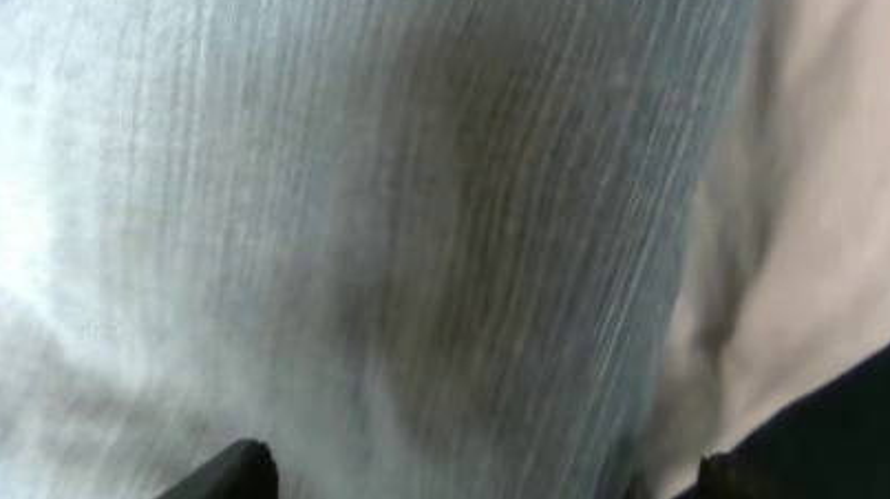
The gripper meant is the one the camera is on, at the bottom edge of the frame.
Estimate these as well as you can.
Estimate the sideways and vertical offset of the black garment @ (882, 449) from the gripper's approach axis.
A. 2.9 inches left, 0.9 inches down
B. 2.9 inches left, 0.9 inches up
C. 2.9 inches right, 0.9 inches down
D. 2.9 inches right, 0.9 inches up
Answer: C
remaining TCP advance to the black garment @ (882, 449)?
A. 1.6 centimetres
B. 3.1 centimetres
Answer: B
